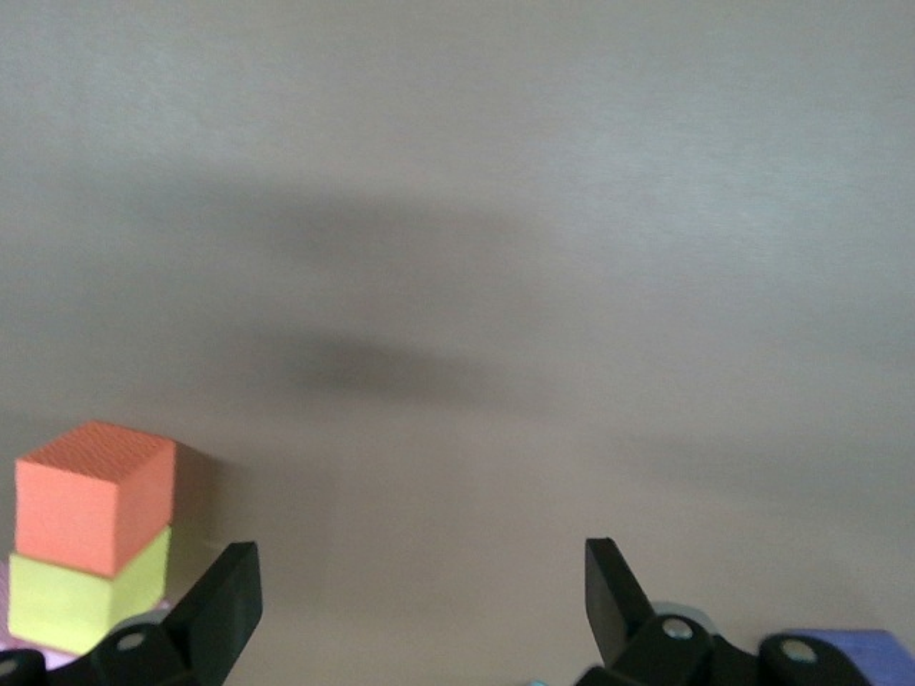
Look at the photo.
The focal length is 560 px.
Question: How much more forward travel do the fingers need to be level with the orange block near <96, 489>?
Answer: Roughly 5.6 inches ahead of the tips.

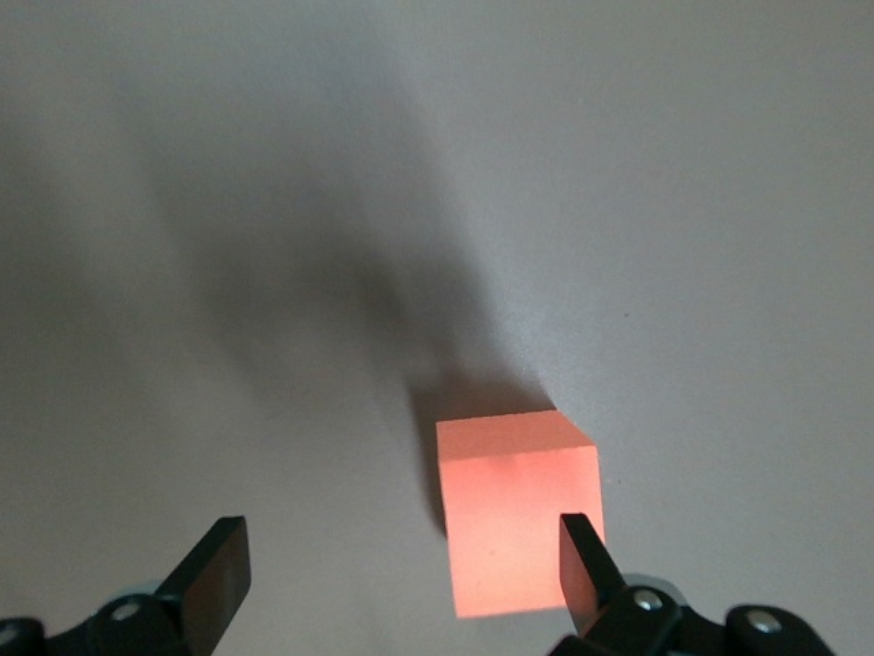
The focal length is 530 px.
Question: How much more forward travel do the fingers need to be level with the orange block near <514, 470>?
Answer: Roughly 1.3 inches ahead of the tips.

